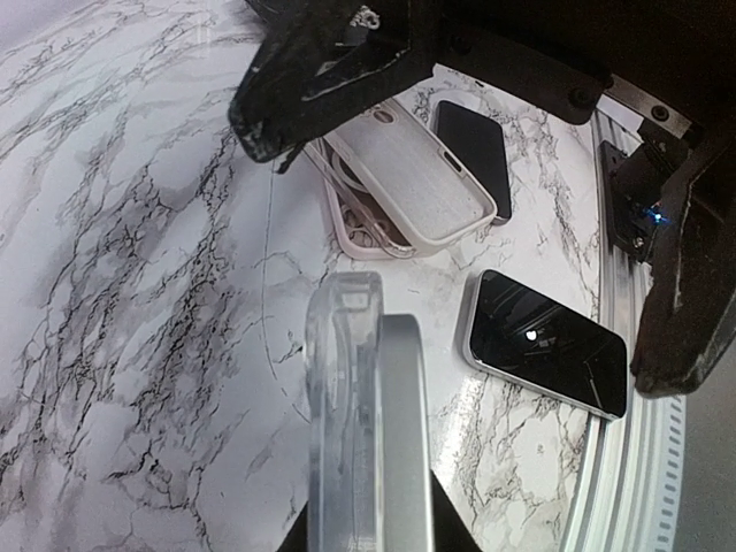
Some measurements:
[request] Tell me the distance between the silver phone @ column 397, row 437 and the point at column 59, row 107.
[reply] 389 mm.
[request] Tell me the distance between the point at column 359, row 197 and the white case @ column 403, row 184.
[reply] 32 mm.
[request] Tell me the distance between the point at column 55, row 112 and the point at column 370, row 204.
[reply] 301 mm.
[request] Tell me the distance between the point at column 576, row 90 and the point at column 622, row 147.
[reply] 509 mm.
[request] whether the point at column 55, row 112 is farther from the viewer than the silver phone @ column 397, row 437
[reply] Yep.
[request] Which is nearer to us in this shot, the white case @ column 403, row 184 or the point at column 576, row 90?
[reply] The point at column 576, row 90.
